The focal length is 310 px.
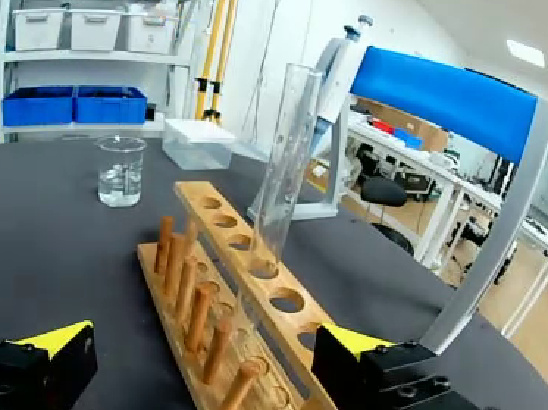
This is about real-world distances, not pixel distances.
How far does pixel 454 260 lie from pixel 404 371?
114.62 inches

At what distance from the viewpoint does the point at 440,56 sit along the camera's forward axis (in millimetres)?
4069

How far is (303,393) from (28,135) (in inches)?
86.79

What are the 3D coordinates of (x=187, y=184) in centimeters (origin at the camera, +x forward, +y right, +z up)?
(28.3, -8.1, 2.0)

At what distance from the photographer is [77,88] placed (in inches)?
64.27

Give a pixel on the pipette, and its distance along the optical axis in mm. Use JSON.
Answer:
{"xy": [337, 74], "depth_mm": 326}

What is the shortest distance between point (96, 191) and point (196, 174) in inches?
7.35

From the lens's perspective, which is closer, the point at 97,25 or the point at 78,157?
the point at 78,157

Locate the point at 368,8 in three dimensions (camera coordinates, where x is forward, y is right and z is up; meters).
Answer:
(2.905, 1.188, 2.199)

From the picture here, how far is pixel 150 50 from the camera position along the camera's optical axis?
4.861 ft

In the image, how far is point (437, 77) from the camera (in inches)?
10.50

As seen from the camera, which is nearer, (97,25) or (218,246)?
(218,246)

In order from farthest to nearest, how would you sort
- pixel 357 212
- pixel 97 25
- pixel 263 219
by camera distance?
1. pixel 357 212
2. pixel 97 25
3. pixel 263 219

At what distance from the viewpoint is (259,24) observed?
2336 millimetres

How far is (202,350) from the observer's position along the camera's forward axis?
0.669ft

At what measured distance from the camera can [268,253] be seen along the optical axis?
0.623ft

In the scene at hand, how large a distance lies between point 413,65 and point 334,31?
9.949 feet

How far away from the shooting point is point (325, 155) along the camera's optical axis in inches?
132.85
